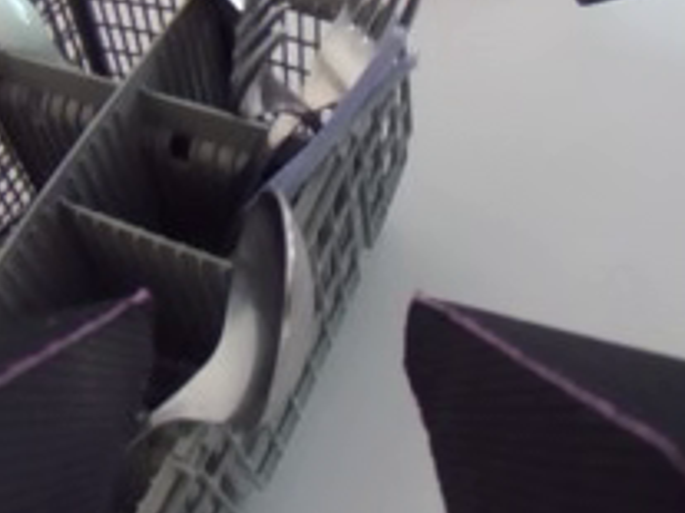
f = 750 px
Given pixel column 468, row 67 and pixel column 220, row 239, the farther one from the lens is pixel column 468, row 67.
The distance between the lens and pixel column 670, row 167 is 361 mm.
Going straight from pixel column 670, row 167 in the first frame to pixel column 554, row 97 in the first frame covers 73 mm.
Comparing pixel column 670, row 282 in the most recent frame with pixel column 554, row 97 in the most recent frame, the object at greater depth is pixel column 554, row 97 in the most recent frame.
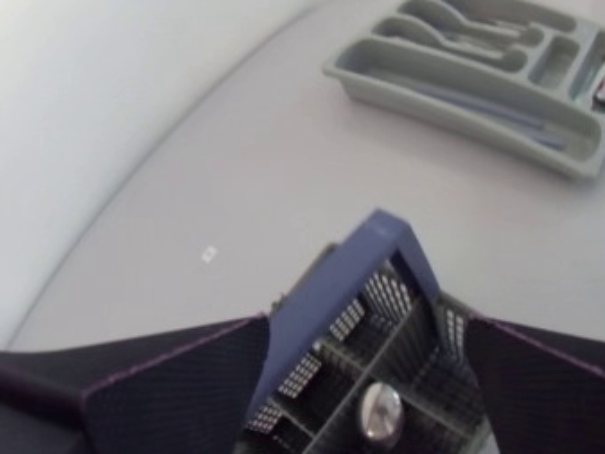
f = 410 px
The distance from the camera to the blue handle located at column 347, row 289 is 144 mm.
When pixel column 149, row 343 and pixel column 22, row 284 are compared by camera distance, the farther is pixel column 22, row 284.
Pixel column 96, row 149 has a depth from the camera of 591 mm.
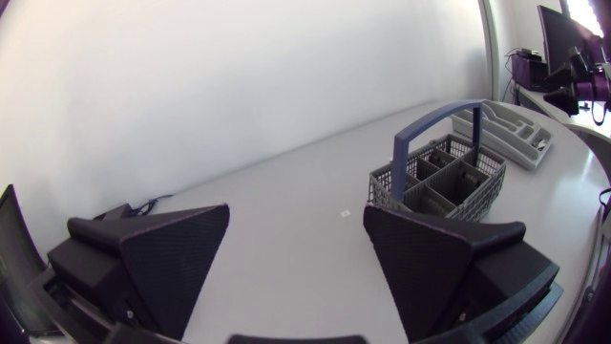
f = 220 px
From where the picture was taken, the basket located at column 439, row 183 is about 298 mm away.
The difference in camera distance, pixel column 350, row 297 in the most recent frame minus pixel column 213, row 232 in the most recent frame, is 180 mm.
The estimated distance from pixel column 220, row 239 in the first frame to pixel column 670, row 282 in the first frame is 205 mm.
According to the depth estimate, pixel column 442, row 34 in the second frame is 541 mm from the camera.
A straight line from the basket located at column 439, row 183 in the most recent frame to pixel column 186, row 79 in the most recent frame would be 712 mm long.
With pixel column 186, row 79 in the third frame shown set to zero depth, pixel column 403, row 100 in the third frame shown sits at 244 mm.
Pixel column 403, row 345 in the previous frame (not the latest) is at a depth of 235 mm.
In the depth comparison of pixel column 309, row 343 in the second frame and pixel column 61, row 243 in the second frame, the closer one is pixel column 309, row 343 in the second frame.
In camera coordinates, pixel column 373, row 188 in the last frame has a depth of 336 mm.
